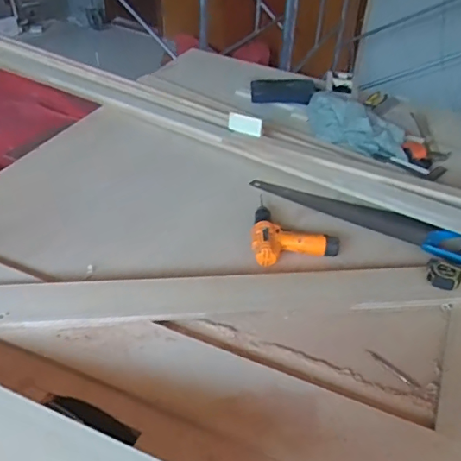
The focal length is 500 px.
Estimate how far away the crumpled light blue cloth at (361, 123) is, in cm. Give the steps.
Endpoints: (306, 107), (404, 141)
Physical size: about 31.2 cm
Size in the image = sqrt((404 - 306)^2 + (141 - 107)^2) = 104 px
Depth = focal length * physical size / size in the image = 500 * 31.2 / 104 = 150.0 cm
